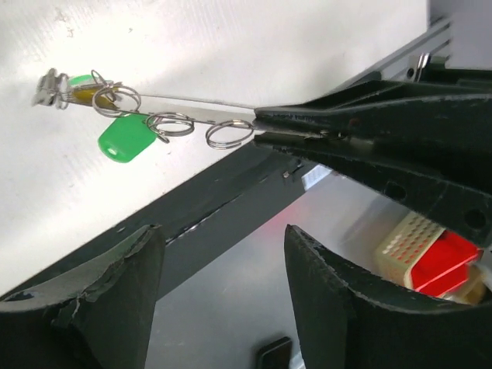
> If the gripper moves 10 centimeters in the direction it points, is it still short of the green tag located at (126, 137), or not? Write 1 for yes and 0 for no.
0
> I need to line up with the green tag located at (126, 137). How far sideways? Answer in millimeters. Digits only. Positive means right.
-54
